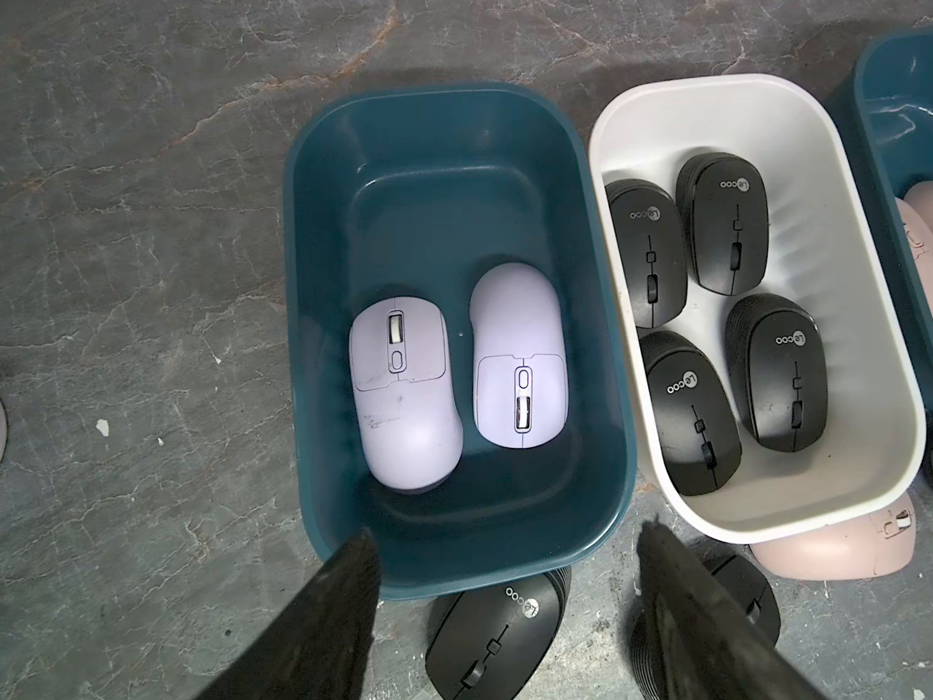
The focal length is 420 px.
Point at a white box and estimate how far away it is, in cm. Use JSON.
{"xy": [754, 116], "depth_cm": 28.3}
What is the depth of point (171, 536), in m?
0.244
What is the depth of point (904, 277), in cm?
25.1
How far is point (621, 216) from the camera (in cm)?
27.4
